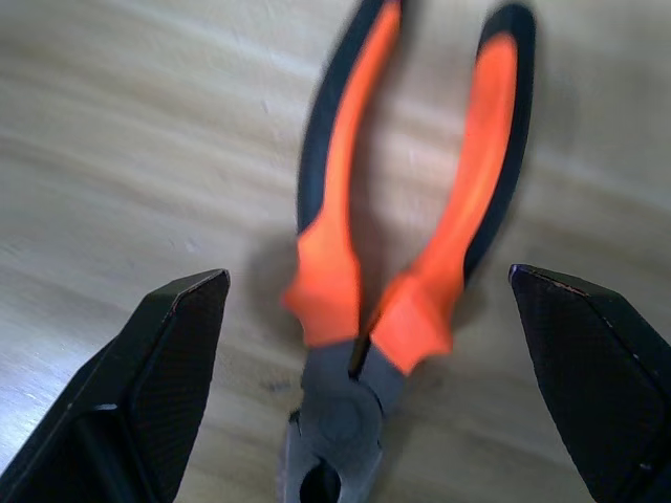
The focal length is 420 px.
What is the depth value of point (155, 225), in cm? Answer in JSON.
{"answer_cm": 11.7}

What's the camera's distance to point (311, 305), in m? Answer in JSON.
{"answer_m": 0.100}

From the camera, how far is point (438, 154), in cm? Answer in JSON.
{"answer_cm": 12.4}

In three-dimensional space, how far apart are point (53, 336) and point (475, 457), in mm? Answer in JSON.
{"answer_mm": 123}

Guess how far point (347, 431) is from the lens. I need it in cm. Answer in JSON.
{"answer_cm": 9.6}

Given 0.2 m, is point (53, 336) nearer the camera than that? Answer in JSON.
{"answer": true}

